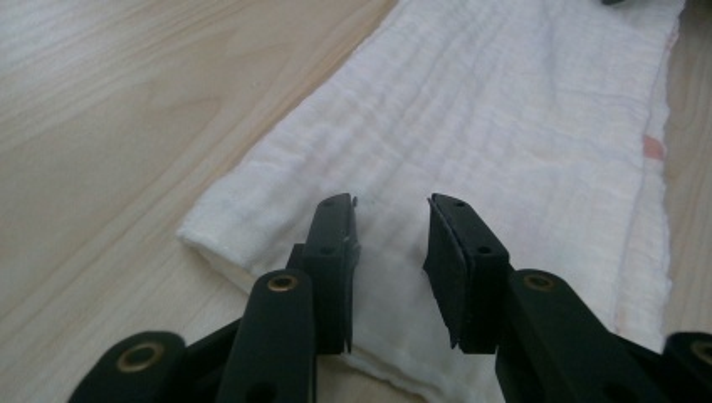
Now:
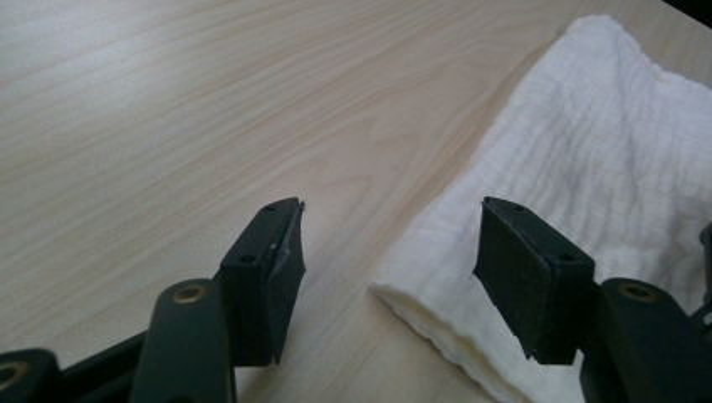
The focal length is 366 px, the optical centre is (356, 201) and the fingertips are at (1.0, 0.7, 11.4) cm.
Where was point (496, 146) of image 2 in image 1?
[367, 50]
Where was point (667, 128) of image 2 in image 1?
[598, 20]
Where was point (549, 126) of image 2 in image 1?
[443, 21]
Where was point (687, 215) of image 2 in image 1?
[613, 117]
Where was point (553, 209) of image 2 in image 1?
[444, 121]
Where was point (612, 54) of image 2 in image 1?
out of view
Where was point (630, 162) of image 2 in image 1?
[549, 60]
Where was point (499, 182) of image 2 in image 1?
[365, 92]
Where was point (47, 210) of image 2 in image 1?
out of view
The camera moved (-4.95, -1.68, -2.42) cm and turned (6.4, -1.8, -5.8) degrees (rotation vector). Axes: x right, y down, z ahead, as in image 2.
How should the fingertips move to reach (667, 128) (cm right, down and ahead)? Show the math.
Same point in image 1: (598, 20)
Lens distortion: small
Without the rotation = (598, 20) rotated by (-6.4, 1.8, 5.8) degrees = (619, 90)
Shift in x = 619 - 667 = -48 px
Pixels from centre = 619 - 356 = 263 px
Depth = (focal length * move right - pixels from centre * move ahead) / shift = (366 * (-4.95) - 263 * (-2.42)) / (-48) = (-1811.7 - (-636.46)) / (-48) = -1175.24 / (-48) = 24.5 cm
Right of the camera: about 21.1 cm
Down from the camera: about -5.0 cm
From the fingertips = (right, down, depth) - fingertips = (21.1, -5.0, 24.5) - (1.0, 0.7, 11.4) = (20.1, -5.7, 13.1) cm
Would closing now pinch that exact spot? no
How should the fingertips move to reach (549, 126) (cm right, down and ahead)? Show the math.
Same point in image 1: (443, 21)
Lens distortion: small
Without the rotation = (443, 21) rotated by (-6.4, 1.8, 5.8) degrees = (466, 78)
Shift in x = 466 - 549 = -83 px
Pixels from centre = 466 - 356 = 110 px
Depth = (focal length * move right - pixels from centre * move ahead) / shift = (366 * (-4.95) - 110 * (-2.42)) / (-83) = (-1811.7 - (-266.2)) / (-83) = -1545.5 / (-83) = 18.6 cm
Right of the camera = (x - centre x) * depth / focal length = (549 - 356) * 18.6 / 366 = 9.8 cm
Down from the camera = (y - centre y) * depth / focal length = (126 - 201) * 18.6 / 366 = -3.8 cm
From the fingertips = (right, down, depth) - fingertips = (9.8, -3.8, 18.6) - (1.0, 0.7, 11.4) = (8.8, -4.5, 7.2) cm
Would closing now pinch that exact spot? no
